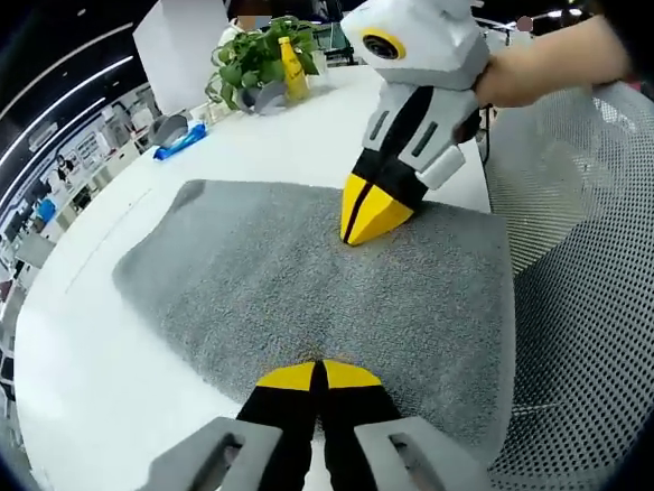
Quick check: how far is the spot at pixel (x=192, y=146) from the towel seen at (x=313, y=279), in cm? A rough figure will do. about 58 cm
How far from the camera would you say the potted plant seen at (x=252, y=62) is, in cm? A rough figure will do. about 50 cm
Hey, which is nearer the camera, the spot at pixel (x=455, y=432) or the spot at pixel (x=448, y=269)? the spot at pixel (x=455, y=432)
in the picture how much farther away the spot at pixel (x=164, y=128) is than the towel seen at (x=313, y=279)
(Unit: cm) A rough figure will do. about 31 cm
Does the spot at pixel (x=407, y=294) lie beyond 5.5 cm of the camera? yes
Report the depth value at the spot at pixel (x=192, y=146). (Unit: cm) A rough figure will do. about 52 cm
